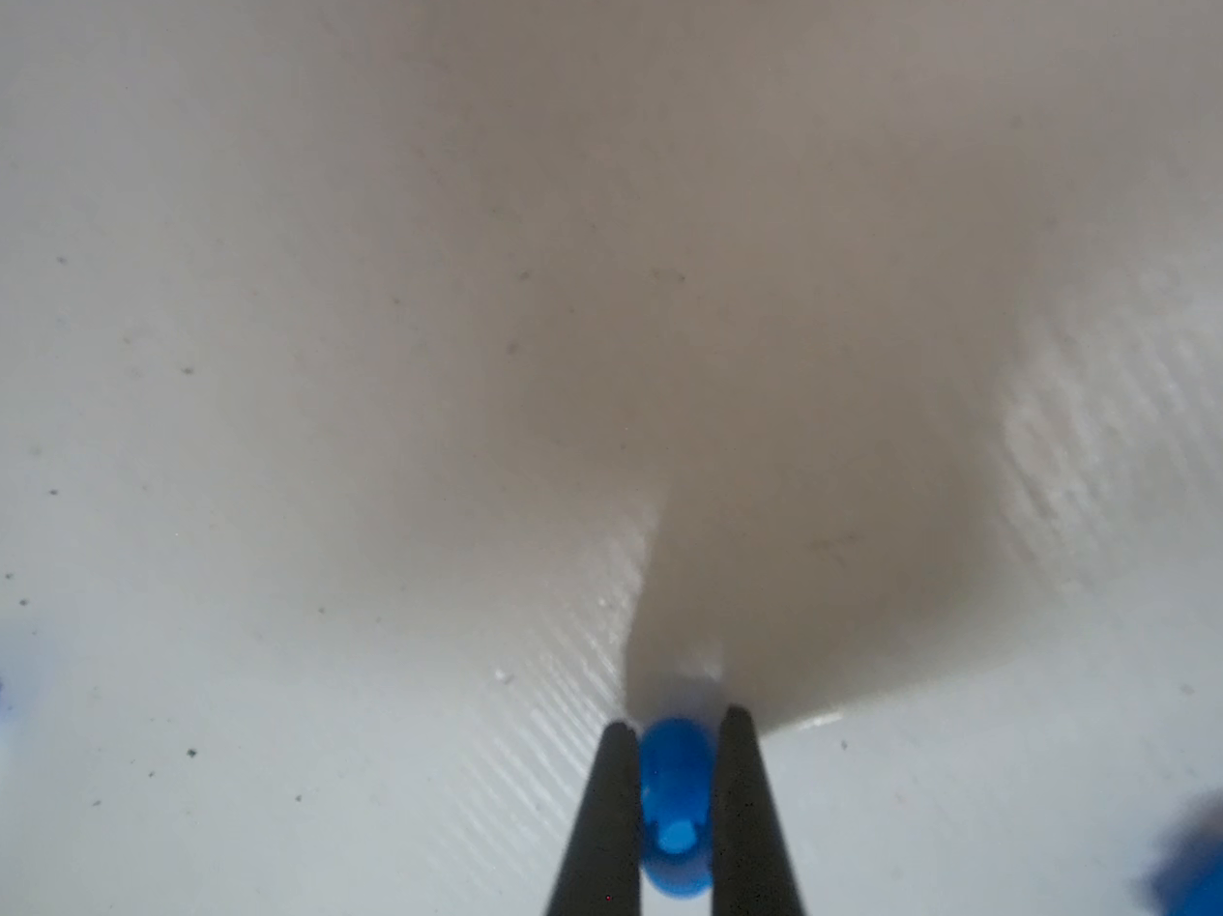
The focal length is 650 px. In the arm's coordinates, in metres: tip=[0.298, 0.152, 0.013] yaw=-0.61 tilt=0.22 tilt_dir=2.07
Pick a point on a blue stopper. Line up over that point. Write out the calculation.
Blue stopper: pixel (678, 748)
Going straight down, the gripper lands at: (666, 743)
Offset right in the picture ≈ 0.002 m
Offset up in the picture ≈ -0.002 m
Picture right, in the arm's axes = (cos(yaw), sin(yaw)) = (cos(-0.61), sin(-0.61)) = (0.820, -0.573)
Picture up, in the arm's axes = (-sin(yaw), cos(yaw)) = (0.573, 0.820)
Move = offset right * picture right + offset up * picture up = 0.002 * (0.820, -0.573) + (-0.002) * (0.573, 0.820) = (0.000, -0.003) m
New position = tip + move = (0.298, 0.152) + (0.000, -0.003) = (0.298, 0.149) m
Distance to move = sqrt(0.000^2 + (-0.003)^2) = 0.003 m
Lined up to begin with (within 0.02 m)? 0.003 < 0.02, so yes
